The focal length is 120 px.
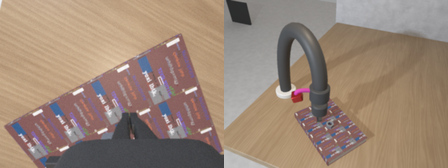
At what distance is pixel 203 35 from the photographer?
14.1 cm

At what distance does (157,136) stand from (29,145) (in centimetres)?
17.4

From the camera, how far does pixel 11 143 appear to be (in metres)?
0.189

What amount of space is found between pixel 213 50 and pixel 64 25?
191mm

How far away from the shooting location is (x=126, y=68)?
132 mm

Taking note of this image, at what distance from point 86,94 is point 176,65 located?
10.9cm

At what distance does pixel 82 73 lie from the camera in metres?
0.159

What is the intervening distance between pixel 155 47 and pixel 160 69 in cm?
2.5

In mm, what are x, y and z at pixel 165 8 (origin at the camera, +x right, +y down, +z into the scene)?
(64, -89, 138)

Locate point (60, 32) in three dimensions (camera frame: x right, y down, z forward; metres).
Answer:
(-0.064, -0.064, 0.151)

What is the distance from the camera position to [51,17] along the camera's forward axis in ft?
0.489

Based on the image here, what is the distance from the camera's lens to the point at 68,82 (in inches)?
6.43

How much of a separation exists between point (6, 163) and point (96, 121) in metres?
0.186

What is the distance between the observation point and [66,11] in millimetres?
146

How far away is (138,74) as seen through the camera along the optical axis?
0.432 ft

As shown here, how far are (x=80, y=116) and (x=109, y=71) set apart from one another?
6.8cm

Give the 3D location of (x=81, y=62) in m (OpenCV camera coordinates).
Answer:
(-0.040, -0.028, 0.157)

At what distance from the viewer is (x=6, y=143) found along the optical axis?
0.621 ft
